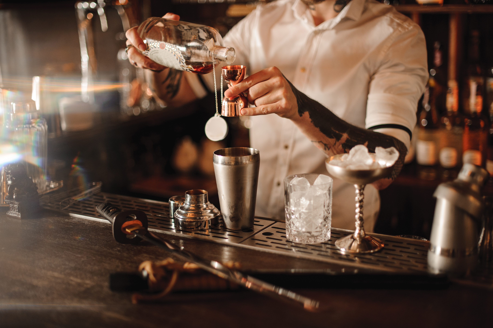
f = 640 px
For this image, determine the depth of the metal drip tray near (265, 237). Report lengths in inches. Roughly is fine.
Around 45 inches
